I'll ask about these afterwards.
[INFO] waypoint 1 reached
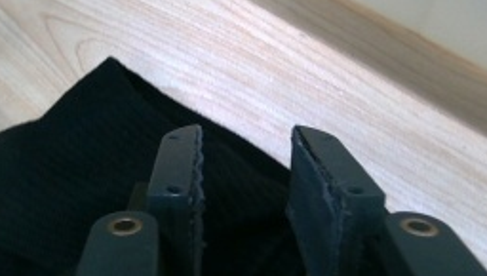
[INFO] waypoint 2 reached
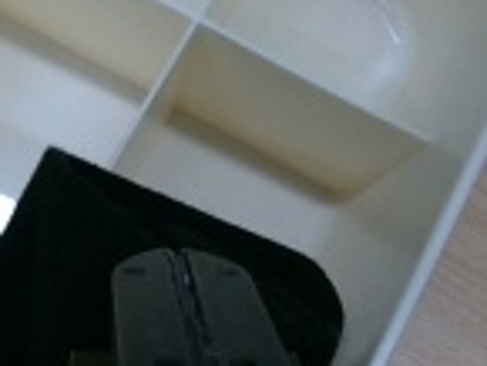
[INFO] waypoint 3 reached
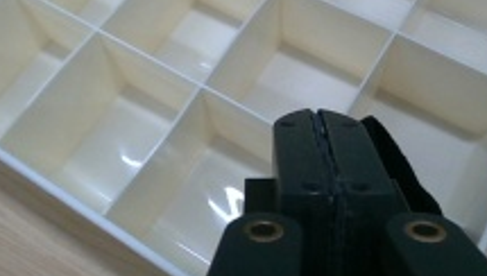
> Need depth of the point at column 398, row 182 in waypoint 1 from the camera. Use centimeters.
16.0 centimetres
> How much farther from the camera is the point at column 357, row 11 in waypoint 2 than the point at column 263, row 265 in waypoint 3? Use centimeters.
16.2 centimetres
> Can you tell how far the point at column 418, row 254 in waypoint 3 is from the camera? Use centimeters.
6.7 centimetres
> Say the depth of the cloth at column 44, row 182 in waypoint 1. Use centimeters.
13.1 centimetres
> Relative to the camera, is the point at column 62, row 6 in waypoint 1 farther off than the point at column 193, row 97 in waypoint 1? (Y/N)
Y
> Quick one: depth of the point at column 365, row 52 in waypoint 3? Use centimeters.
22.8 centimetres
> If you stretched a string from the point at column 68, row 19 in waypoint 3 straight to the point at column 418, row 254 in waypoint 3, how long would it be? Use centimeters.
20.7 centimetres
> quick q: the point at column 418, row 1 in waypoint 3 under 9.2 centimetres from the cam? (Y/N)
N
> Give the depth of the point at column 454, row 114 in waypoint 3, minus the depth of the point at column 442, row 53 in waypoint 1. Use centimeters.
5.2 centimetres
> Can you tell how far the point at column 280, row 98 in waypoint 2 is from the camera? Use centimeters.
17.8 centimetres
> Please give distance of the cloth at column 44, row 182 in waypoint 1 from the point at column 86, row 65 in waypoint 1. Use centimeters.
8.1 centimetres
